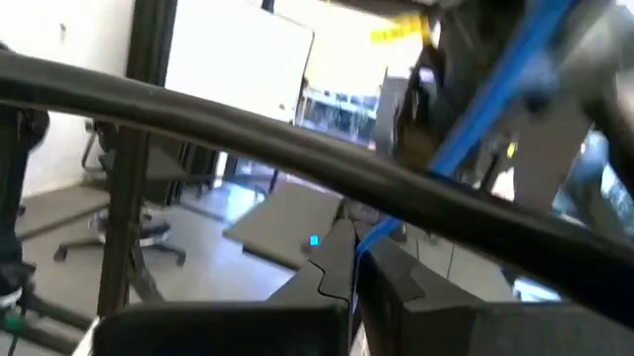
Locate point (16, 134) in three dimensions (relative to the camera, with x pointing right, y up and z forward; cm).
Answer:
(-52.7, 7.6, 54.5)

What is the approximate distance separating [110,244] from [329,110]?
9.124 feet

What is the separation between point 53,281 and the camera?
64.74 inches

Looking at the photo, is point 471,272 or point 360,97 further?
point 360,97

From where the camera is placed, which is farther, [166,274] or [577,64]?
[166,274]

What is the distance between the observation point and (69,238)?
6.489 ft

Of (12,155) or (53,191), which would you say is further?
(53,191)

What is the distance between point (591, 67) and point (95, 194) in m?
3.140

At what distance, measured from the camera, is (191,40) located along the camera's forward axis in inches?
91.33

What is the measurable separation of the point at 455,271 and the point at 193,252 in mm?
1876

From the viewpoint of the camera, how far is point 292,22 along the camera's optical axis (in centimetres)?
274.3

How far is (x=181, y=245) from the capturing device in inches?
88.61

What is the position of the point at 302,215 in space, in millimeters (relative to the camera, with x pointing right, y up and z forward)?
(-68, -121, 1084)

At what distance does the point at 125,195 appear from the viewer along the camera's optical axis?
0.471m

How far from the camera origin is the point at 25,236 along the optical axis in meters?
1.884

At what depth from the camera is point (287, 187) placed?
128.9cm

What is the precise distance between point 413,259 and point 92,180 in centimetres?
332.9

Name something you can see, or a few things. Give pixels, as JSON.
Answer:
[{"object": "bright blue strand", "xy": [500, 99]}]
